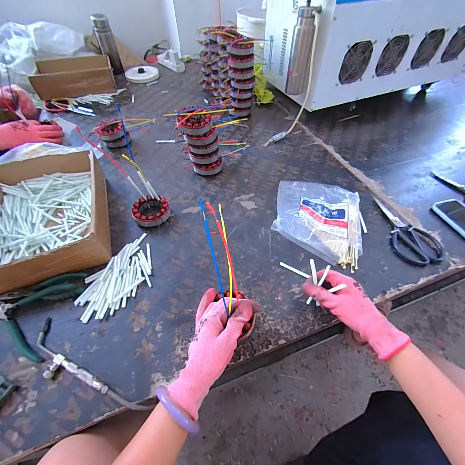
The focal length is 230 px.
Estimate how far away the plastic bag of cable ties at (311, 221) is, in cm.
53.4
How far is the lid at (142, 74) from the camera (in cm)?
112.6
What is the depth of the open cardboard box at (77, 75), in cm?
99.2
